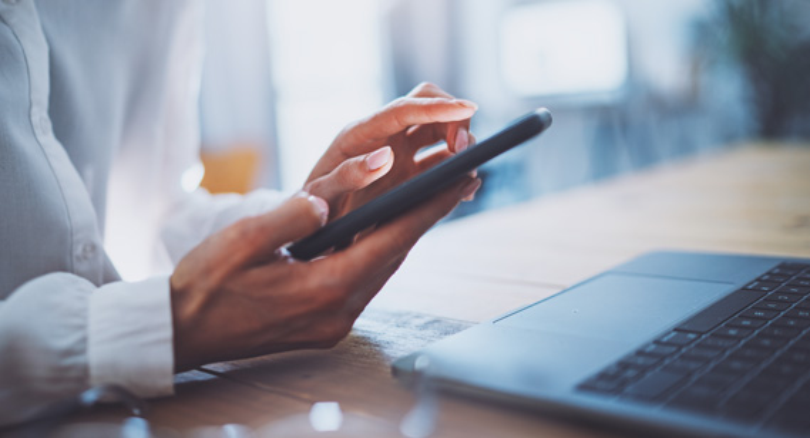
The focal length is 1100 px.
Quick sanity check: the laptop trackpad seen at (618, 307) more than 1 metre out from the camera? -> Nope
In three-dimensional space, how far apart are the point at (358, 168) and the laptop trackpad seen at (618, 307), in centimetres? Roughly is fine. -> It comes to 16 centimetres.
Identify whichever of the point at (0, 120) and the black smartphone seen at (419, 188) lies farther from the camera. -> The point at (0, 120), I'd say.
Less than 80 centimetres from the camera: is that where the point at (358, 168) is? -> Yep
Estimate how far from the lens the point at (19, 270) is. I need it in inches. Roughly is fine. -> 24 inches, roughly.
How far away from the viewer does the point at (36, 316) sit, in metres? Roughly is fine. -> About 0.51 metres from the camera.
